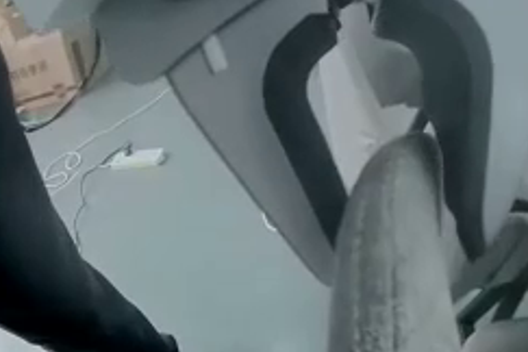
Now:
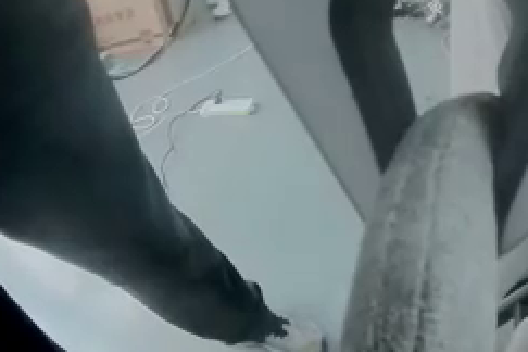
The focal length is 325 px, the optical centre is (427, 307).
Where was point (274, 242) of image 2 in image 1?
[188, 291]
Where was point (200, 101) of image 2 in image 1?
[112, 153]
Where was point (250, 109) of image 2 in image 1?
[160, 159]
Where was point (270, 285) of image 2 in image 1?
[184, 337]
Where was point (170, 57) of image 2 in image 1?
[81, 109]
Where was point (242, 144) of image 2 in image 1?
[152, 195]
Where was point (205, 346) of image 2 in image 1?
out of view
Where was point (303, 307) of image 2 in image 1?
out of view
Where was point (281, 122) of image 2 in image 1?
[191, 170]
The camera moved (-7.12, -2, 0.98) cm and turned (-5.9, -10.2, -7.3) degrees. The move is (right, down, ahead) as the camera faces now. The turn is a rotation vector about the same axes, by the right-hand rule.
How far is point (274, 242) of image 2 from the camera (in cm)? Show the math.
Same point in image 1: (188, 291)
Lens distortion: too large to triangulate
Estimated depth ≈ 95.5 cm
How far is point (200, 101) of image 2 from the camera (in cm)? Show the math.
Same point in image 1: (112, 153)
Lens distortion: too large to triangulate
Estimated depth ≈ 114.8 cm
